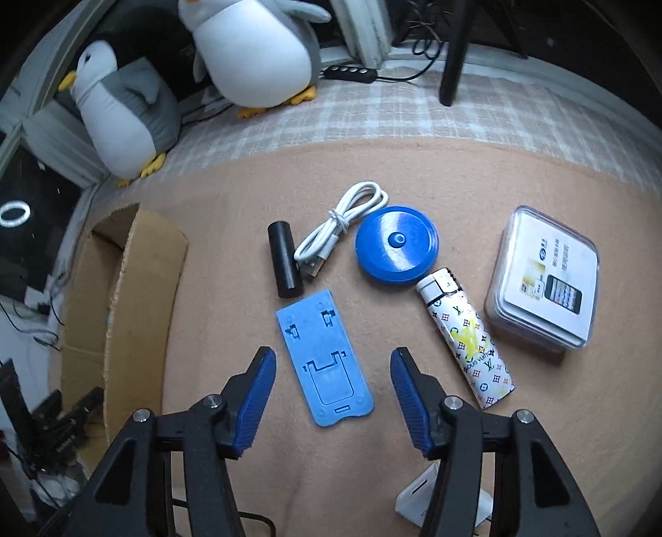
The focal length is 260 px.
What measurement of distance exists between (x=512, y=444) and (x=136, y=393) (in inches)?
9.24

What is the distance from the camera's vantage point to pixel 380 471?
123mm

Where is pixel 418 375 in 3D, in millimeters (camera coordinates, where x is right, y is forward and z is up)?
(34, 93, -35)

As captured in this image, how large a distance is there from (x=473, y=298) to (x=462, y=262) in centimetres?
2.4

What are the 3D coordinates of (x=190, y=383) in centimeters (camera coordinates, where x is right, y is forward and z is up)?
(-11.6, 17.5, -8.0)

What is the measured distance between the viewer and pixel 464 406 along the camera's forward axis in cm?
7.0

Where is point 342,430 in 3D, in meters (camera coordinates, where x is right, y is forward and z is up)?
(0.006, 0.137, -0.087)

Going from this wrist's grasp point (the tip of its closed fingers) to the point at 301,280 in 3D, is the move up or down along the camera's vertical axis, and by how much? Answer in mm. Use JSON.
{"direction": "up", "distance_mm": 41}

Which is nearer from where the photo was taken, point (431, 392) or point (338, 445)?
point (431, 392)

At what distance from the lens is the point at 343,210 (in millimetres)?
162

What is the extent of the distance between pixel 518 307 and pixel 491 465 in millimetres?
99

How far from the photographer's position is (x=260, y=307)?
6.87 inches

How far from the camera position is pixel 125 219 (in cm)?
18.6

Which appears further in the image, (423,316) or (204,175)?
(204,175)

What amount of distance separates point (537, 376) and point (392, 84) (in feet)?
1.00

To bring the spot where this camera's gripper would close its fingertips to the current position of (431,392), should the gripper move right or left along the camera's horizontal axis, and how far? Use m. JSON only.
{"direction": "right", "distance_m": 0.035}

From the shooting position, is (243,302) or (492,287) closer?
(492,287)

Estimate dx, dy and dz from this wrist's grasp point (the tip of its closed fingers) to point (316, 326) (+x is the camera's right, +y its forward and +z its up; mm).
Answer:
(-11, 22, 13)

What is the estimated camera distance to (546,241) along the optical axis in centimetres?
10.7

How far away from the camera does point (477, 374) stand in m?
0.12

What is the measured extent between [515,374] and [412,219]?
115 millimetres

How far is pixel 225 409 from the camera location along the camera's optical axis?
72mm

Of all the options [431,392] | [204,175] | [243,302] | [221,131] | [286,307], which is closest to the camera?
[431,392]

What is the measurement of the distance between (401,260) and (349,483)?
5.61 inches

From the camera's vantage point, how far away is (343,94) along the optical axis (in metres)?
0.23

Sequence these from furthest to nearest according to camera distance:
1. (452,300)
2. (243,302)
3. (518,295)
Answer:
(243,302) → (452,300) → (518,295)

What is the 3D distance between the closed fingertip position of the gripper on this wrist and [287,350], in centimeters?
4.4
